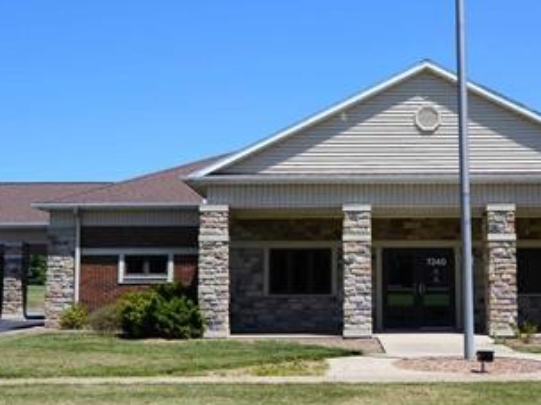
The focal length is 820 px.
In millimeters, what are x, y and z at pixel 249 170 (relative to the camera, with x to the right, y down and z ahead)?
(-555, -856, 22019)

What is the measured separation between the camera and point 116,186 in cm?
2800

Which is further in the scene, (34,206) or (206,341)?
(34,206)

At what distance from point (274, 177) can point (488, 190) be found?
5.68 metres

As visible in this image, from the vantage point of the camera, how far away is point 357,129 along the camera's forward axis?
21.9 m

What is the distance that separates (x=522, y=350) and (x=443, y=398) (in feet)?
25.0

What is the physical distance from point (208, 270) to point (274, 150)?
363 cm

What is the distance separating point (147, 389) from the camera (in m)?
11.8

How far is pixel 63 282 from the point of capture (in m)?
25.9

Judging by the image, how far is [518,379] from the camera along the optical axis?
498 inches

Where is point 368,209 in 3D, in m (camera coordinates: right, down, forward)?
(2.59, 0.19, 21.42)

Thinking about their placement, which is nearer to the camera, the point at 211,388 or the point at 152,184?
the point at 211,388

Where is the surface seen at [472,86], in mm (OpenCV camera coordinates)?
(5379, -3097, 21486)

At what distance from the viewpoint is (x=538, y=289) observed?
24.1 meters

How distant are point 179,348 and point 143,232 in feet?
27.6

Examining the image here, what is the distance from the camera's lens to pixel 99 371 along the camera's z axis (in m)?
14.1

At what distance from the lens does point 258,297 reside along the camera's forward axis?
81.6 feet

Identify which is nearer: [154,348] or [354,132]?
[154,348]

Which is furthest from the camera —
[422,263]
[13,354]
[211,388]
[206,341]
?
[422,263]

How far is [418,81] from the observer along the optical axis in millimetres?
21987

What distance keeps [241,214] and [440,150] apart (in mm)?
6111

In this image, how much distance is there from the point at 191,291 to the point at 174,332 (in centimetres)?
309

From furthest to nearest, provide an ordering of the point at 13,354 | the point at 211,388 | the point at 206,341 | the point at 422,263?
the point at 422,263 > the point at 206,341 > the point at 13,354 > the point at 211,388
